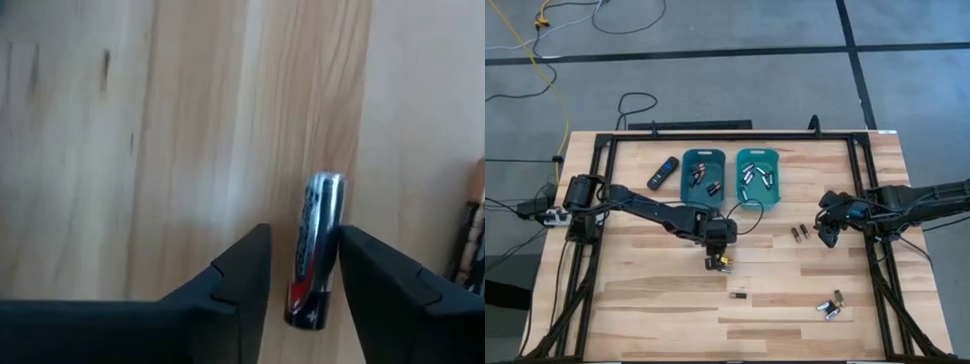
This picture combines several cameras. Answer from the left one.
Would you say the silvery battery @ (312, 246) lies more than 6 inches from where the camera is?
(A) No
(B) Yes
(A) No
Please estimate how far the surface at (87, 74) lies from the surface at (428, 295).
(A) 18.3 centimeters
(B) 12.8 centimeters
(B) 12.8 centimeters
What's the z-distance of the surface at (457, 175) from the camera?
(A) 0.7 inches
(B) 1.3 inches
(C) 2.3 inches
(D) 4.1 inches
(D) 4.1 inches
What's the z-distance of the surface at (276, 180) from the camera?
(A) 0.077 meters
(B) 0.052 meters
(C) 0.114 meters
(C) 0.114 meters
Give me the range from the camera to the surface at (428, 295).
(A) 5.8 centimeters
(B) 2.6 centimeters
(A) 5.8 centimeters
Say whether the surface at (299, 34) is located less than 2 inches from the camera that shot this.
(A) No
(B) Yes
(A) No
